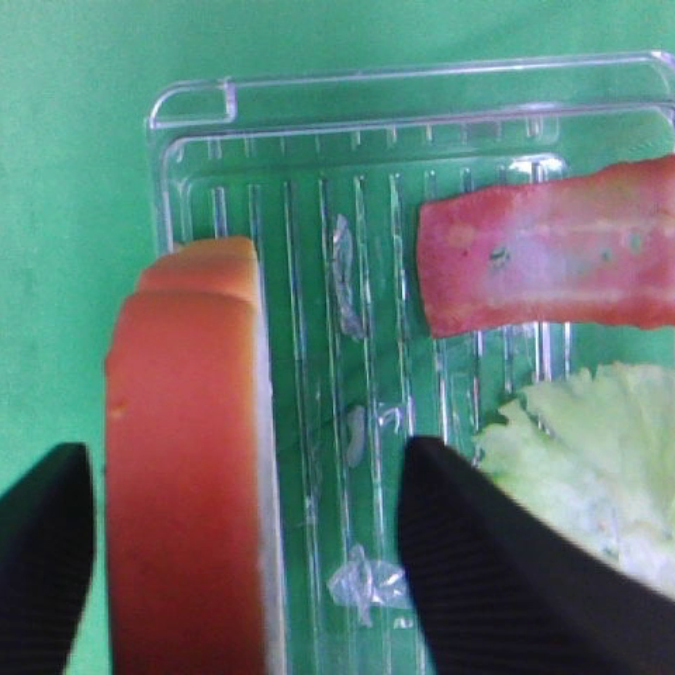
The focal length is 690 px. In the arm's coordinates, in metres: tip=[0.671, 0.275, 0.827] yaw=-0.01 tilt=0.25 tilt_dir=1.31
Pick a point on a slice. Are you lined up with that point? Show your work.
Slice: at (598, 246)
Spot straight below the gripper: (242, 489)
Gap right in the image ~ 0.109 m
Gap up in the image ~ 0.041 m
Image right, in the arm's axes = (cos(yaw), sin(yaw)) = (cos(-0.01), sin(-0.01)) = (1.000, -0.010)
Image up, in the arm's axes = (-sin(yaw), cos(yaw)) = (0.010, 1.000)
Move = gap right * image right + gap up * image up = 0.109 * (1.000, -0.010) + 0.041 * (0.010, 1.000) = (0.109, 0.040) m
Target = tip + move = (0.671, 0.275) + (0.109, 0.040) = (0.780, 0.315) m
Length of the move = sqrt(0.109**2 + 0.040**2) = 0.116 m
Lined up (within 0.02 m)? 0.116 >= 0.02, so no
